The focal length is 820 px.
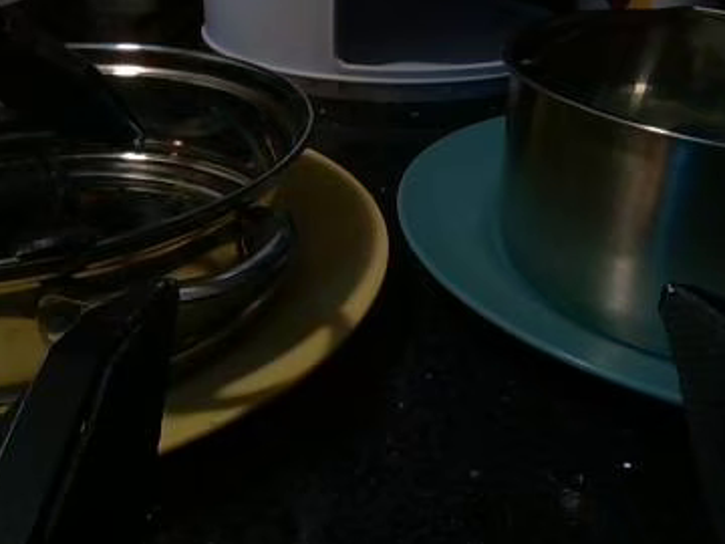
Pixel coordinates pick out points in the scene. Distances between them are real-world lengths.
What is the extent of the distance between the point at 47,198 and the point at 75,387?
18.8 centimetres

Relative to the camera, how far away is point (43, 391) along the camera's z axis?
7.9cm

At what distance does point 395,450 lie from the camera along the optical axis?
0.207 m

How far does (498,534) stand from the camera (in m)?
0.186

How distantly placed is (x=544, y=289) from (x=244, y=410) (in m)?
0.106

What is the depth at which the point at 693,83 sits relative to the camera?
0.294 m

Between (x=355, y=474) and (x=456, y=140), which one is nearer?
(x=355, y=474)

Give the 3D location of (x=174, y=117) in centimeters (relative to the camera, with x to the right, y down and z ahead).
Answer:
(-6.6, -5.4, 28.1)

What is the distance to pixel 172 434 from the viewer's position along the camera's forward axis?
0.613ft

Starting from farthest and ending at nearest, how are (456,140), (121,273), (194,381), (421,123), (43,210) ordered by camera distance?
1. (421,123)
2. (456,140)
3. (43,210)
4. (194,381)
5. (121,273)

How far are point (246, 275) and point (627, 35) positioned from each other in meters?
0.177

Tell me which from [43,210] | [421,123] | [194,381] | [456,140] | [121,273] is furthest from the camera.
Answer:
[421,123]

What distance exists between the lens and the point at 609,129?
21.2cm

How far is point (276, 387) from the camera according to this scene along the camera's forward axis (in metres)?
0.201

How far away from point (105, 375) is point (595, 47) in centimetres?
25.3

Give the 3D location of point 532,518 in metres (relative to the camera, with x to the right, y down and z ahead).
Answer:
(0.038, 0.055, 0.190)

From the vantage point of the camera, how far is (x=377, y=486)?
196 mm

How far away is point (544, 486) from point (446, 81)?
0.887 ft

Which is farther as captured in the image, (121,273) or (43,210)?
(43,210)

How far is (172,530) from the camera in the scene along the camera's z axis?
0.600 ft

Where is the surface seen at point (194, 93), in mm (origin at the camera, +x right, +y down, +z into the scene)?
(-59, -63, 280)

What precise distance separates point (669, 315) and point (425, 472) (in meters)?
0.102

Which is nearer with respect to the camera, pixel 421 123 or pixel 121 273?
pixel 121 273
